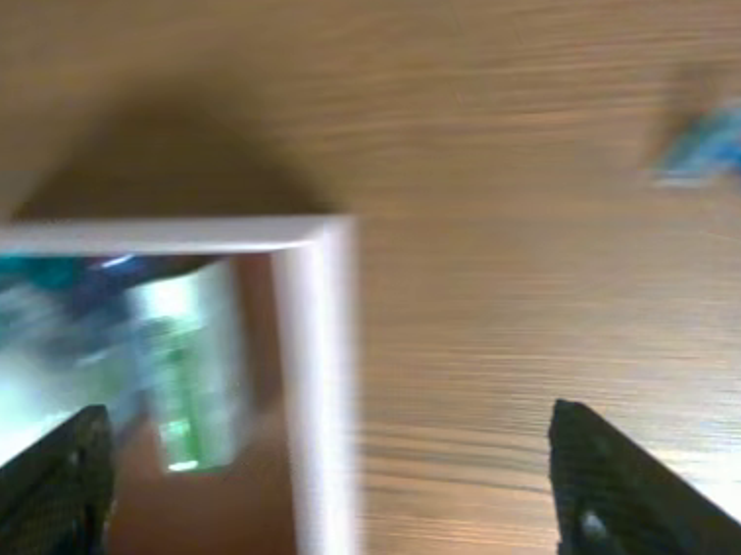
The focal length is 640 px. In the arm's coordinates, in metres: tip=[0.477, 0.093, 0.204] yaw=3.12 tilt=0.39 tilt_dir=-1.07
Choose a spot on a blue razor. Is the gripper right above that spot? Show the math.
Blue razor: pixel (718, 148)
Where the gripper would land: (411, 243)
Error right in the image ≈ 0.129 m
Error up in the image ≈ 0.046 m
Image right, in the arm's axes = (cos(yaw), sin(yaw)) = (cos(3.12), sin(3.12)) = (-1.000, 0.022)
Image up, in the arm's axes = (-sin(yaw), cos(yaw)) = (-0.022, -1.000)
Move = error right × image right + error up × image up = 0.129 × (-1.000, 0.022) + 0.046 × (-0.022, -1.000) = (-0.130, -0.043) m
New position = tip + move = (0.477, 0.093) + (-0.130, -0.043) = (0.347, 0.050) m
Distance to move = √((-0.130)² + (-0.043)²) = 0.137 m
Lined up (within 0.02 m)? 0.137 ≥ 0.02, so no
